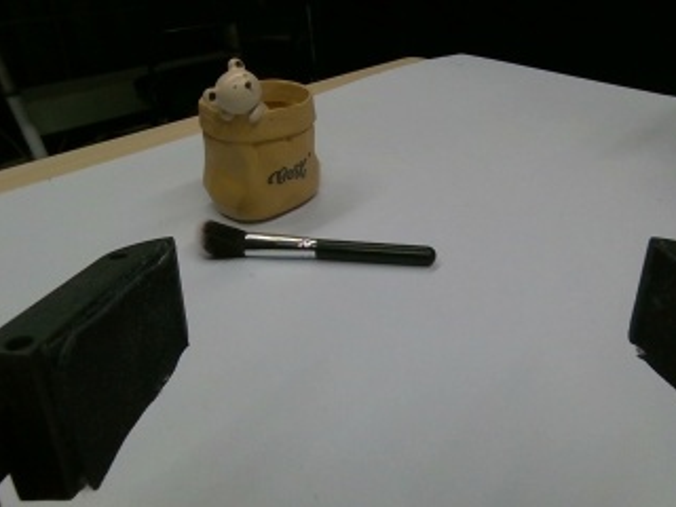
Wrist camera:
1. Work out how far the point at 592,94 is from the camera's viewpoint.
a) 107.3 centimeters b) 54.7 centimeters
b
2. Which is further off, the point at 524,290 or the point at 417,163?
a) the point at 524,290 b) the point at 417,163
b
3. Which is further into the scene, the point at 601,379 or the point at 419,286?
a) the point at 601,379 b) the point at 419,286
b
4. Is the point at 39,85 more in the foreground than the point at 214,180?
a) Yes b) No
b
